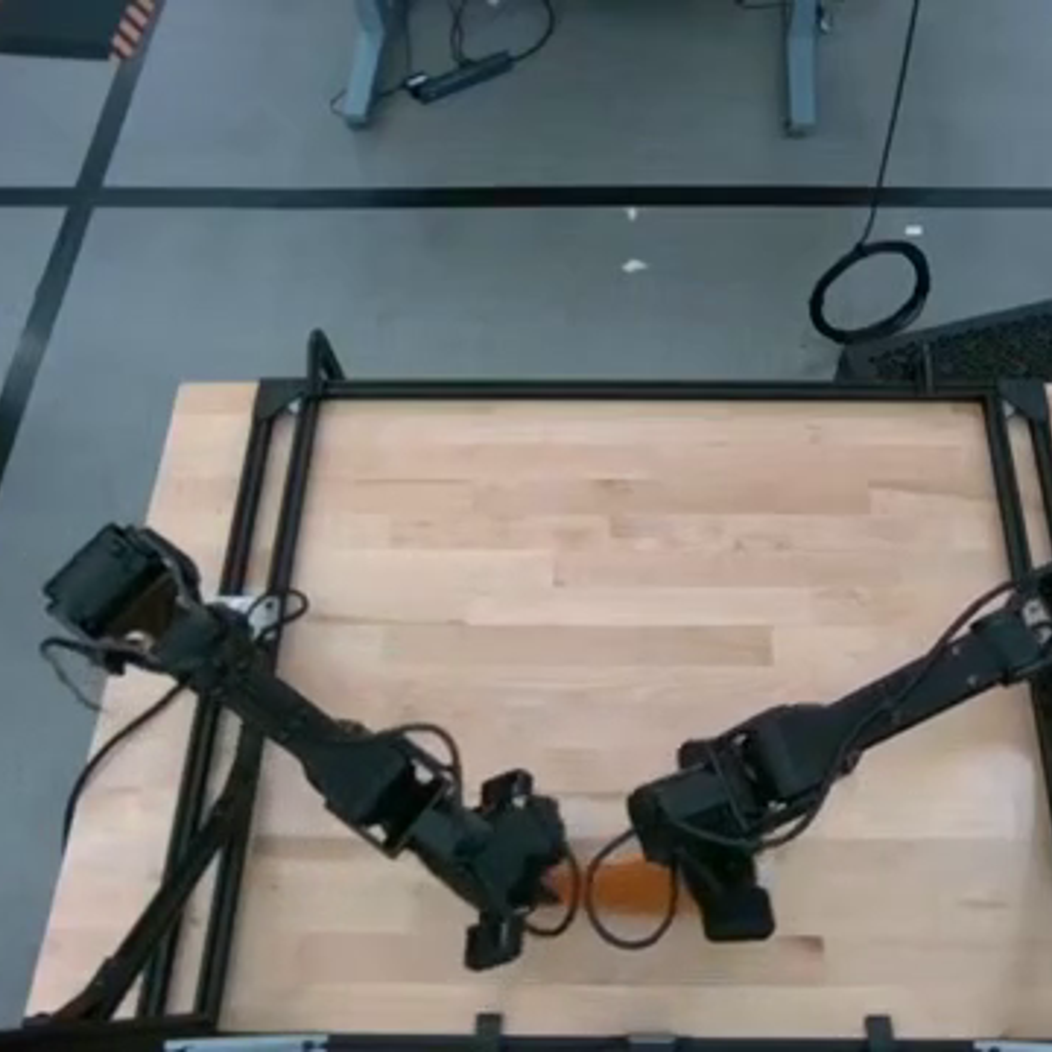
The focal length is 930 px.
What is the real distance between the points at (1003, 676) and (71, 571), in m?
0.662
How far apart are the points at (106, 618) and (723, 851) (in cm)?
52.7
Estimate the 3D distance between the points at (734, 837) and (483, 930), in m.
0.229
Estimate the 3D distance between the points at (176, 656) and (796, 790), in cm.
45.4
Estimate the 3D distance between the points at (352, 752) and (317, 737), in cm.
3.0
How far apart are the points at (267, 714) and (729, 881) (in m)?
0.411
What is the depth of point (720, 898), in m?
0.792
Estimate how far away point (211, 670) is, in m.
0.663
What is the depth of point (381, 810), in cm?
74.0
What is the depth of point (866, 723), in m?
0.686
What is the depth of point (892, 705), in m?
0.679
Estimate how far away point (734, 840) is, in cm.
79.6
